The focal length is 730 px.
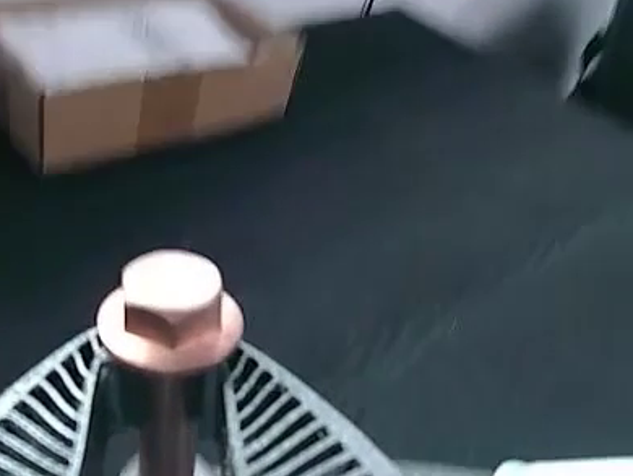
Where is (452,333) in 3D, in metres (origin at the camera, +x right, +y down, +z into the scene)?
(0.084, 0.060, 0.466)

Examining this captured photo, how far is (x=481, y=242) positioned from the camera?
54.6cm

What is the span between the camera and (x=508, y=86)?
75.3 centimetres

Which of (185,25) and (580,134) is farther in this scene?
(580,134)

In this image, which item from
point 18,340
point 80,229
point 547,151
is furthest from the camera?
point 547,151

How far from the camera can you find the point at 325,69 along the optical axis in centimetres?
67.2

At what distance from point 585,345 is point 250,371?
429mm

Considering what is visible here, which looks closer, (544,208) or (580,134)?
(544,208)

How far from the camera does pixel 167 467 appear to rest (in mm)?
131

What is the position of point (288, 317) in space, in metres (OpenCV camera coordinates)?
(-0.017, 0.047, 0.432)

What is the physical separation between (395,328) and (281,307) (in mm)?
72

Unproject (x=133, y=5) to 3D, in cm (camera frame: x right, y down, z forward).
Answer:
(-14.7, -18.7, 58.3)

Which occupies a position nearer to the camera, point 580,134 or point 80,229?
point 80,229

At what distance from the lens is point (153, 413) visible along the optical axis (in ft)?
0.377

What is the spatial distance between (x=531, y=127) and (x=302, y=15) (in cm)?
25.3

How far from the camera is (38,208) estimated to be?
44.3 cm

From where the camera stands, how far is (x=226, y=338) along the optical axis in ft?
0.378

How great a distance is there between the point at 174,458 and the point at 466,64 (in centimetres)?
69.2

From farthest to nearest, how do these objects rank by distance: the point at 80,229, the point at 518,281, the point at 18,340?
the point at 518,281
the point at 80,229
the point at 18,340

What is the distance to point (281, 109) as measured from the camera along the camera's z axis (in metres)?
0.610

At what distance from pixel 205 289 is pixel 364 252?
1.279ft

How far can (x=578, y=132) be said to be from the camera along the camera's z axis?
2.369 feet

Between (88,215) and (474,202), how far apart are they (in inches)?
11.65
